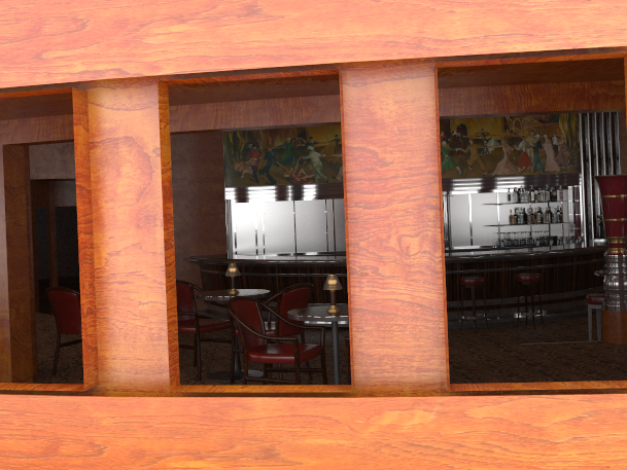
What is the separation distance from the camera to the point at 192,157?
15.7 metres

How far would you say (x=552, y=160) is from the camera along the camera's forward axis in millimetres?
16325

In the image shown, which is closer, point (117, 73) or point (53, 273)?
point (117, 73)

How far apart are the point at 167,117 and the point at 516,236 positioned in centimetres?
1299

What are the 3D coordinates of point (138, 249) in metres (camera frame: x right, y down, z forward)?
(-0.84, 0.07, 4.37)

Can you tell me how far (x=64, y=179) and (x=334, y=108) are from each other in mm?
9689

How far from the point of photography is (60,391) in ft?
14.7

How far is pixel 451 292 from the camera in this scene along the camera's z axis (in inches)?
526

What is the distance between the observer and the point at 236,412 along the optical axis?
410 cm

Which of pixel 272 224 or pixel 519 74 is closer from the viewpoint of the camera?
pixel 519 74

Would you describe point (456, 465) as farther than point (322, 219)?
No

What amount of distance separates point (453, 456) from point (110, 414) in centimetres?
155

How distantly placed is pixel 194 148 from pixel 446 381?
12.0 m

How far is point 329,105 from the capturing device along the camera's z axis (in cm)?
668

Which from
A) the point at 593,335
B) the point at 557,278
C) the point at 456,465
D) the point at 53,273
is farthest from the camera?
the point at 53,273

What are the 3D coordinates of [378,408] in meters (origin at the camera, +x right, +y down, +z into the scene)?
(0.28, 0.76, 4.02)

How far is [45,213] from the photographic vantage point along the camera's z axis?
26.9 metres

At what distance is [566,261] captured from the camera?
46.0 feet

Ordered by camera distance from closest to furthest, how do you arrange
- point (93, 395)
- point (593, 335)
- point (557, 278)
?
point (93, 395)
point (593, 335)
point (557, 278)

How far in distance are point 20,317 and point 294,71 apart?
14.3 feet

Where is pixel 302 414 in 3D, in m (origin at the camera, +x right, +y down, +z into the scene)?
(-0.05, 0.79, 4.06)

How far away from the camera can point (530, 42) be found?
3923 mm

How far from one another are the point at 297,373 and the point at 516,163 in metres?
11.0
